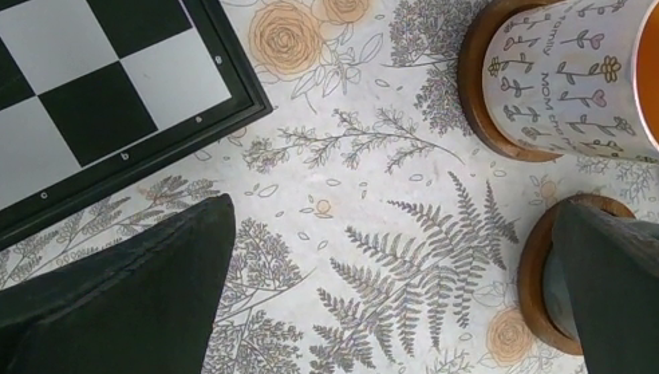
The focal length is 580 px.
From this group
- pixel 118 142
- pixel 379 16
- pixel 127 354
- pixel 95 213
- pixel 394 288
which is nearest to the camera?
pixel 127 354

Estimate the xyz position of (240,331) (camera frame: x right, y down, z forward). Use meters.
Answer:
(-0.045, 0.075, 0.317)

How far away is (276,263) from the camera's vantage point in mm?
318

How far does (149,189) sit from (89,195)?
3.2cm

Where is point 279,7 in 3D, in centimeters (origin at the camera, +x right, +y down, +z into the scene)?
(-2.6, -9.4, 30.0)

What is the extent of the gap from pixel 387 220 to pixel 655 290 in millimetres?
246

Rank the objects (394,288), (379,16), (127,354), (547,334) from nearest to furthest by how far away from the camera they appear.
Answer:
(127,354)
(379,16)
(394,288)
(547,334)

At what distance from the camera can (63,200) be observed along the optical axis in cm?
26.4

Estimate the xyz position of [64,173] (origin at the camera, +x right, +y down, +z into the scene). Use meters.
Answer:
(-0.112, -0.006, 0.262)

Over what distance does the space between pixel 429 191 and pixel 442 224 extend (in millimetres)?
23

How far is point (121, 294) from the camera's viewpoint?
9.7cm

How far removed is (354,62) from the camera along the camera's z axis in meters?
0.317

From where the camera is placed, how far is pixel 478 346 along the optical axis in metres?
0.368

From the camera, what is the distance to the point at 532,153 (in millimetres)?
350

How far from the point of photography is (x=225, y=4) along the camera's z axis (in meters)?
0.292

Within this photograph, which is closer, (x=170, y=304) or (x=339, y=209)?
(x=170, y=304)

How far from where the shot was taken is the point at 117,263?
4.07 inches

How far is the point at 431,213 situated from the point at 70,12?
214mm

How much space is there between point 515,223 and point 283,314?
0.515 feet

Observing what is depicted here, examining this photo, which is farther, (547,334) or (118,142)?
(547,334)

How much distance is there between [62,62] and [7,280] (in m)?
0.102

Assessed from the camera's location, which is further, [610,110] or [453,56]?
[453,56]

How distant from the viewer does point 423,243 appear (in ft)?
1.134
